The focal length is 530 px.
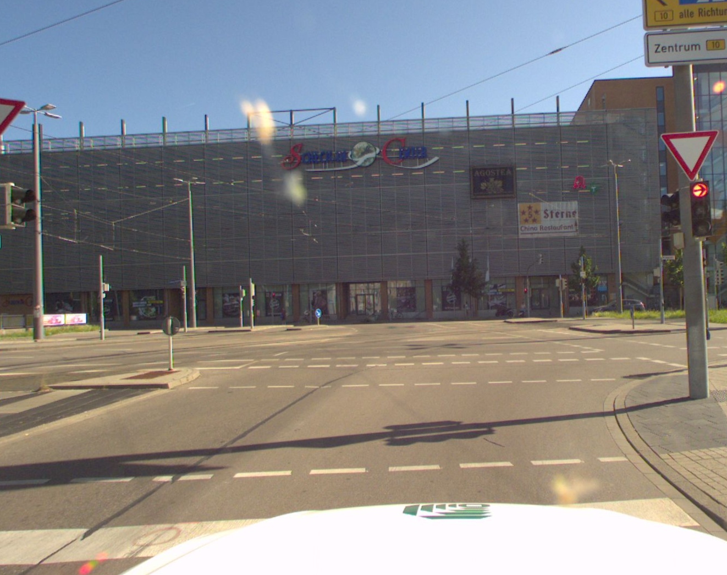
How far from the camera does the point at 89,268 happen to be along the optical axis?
7092 centimetres

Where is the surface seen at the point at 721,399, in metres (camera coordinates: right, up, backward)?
(5.11, -1.58, -6.92)

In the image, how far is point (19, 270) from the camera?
72607mm

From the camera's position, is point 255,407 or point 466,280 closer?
point 255,407

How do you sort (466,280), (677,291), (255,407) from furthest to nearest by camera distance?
(677,291), (466,280), (255,407)

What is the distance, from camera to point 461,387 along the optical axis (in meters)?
9.51

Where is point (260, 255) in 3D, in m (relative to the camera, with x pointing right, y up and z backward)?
(-11.77, 3.70, -66.48)

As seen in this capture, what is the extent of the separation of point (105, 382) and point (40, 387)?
100cm

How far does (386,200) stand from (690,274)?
34180mm

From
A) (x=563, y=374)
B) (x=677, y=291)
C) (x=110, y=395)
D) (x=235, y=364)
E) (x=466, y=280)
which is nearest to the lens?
(x=110, y=395)

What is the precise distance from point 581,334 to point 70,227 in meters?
67.8

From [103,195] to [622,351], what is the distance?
271 ft

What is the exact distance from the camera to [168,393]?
972 centimetres

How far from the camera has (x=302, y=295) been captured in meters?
66.3

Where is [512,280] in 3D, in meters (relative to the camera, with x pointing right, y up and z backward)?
(17.76, 0.83, -61.04)

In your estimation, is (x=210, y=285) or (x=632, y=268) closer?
(x=632, y=268)

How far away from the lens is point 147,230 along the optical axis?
6991 centimetres

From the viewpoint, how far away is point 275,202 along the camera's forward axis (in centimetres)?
6626

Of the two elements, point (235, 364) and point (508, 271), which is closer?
point (235, 364)

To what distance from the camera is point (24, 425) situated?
7498 millimetres

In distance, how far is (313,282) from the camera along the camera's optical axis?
214 feet

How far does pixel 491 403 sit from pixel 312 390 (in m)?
3.37

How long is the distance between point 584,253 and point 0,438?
52480 millimetres
